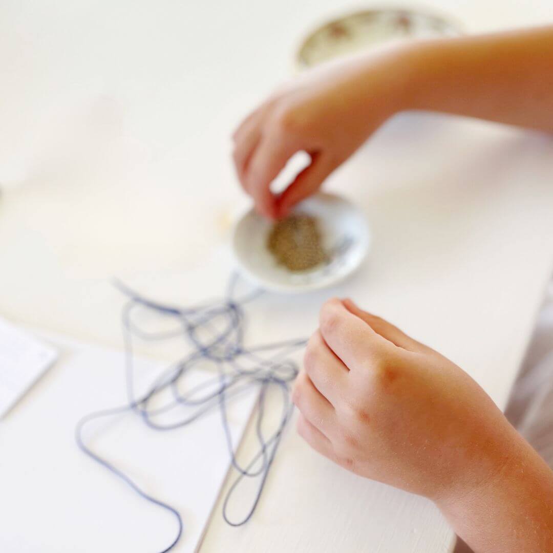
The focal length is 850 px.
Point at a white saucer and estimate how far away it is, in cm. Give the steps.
Pixel: (335, 242)
Opposite edges: (236, 261), (369, 231)
Size in pixels = sqrt((369 - 236)^2 + (261 - 231)^2) = 136 px
Actual size ≈ 8.3 cm
Distance from the camera = focal length * actual size / size in pixels = 850 * 8.3 / 136 = 51.9 cm
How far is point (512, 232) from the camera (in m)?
0.513
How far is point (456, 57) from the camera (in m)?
0.529
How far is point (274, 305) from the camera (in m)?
0.497
